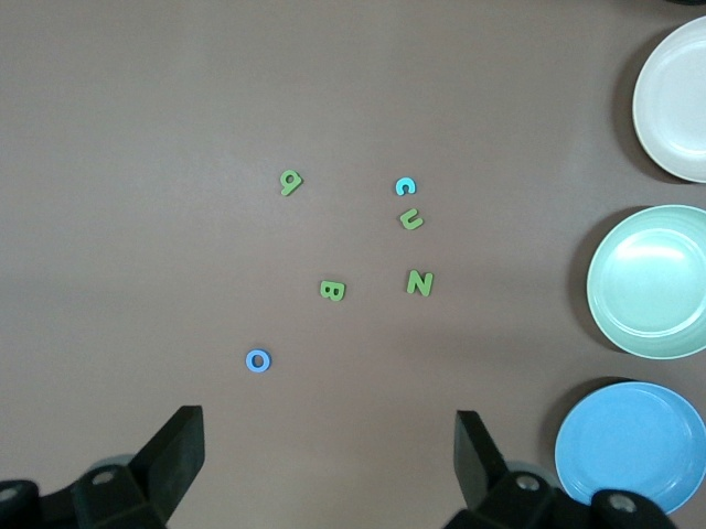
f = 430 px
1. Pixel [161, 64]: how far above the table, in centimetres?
Measured up from the table, pixel [161, 64] is at 0.0 cm.
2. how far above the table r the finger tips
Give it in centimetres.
The fingertips are 41.9 cm off the table.
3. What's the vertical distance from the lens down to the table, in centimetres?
The camera is 57.5 cm above the table.
